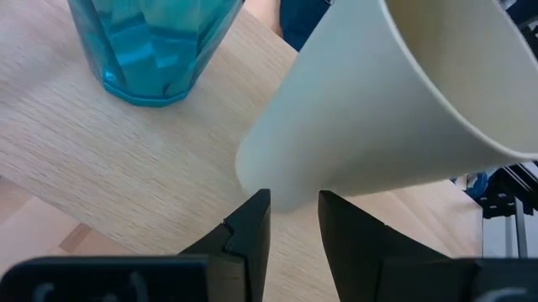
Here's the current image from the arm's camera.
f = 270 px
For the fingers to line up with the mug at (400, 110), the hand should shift 2 cm right.
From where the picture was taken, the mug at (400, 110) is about 7 cm away.
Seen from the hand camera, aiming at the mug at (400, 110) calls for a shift up.
